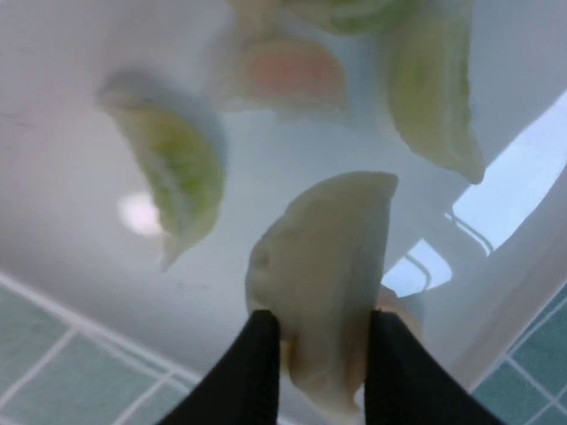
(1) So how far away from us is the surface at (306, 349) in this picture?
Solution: Its depth is about 11.3 cm.
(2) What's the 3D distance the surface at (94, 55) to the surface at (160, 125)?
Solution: My estimate is 2.8 cm.
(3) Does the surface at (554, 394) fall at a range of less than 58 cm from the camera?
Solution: yes
